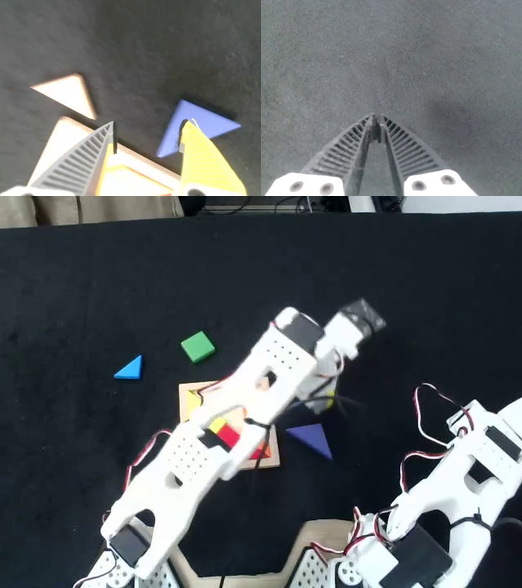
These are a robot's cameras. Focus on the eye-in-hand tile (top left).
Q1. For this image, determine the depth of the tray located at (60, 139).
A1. Roughly 16.1 cm from the viewpoint.

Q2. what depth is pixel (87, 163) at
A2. 9.1 cm.

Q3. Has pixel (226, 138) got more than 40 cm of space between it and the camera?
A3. No

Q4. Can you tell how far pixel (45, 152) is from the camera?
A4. The camera is 16.7 cm from pixel (45, 152).

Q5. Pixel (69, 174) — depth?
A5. Around 8.5 cm.

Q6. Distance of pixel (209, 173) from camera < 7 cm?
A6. No

